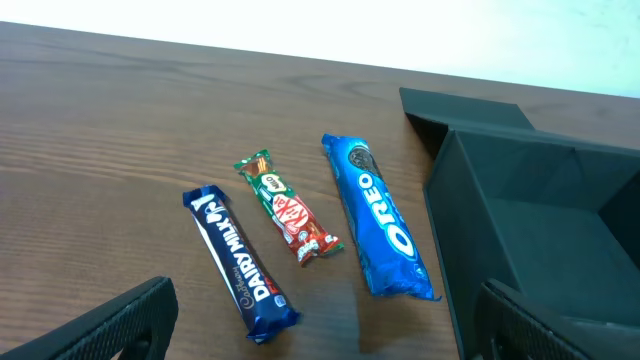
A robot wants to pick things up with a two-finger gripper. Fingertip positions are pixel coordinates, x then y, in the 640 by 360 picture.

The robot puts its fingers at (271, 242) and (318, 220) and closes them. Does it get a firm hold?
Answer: Yes

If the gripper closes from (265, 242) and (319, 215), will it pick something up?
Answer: Yes

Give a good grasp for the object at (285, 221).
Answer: [[251, 226], [305, 195]]

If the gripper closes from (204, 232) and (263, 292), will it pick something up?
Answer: No

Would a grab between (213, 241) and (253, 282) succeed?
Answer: No

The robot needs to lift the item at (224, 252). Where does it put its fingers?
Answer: [[202, 271], [256, 247]]

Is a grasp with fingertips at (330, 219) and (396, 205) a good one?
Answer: Yes

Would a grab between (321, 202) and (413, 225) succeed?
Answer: Yes

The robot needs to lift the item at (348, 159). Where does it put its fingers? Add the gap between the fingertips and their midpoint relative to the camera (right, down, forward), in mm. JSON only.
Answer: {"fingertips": [[322, 218], [403, 206]], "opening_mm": 82, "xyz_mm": [39, 30, 303]}

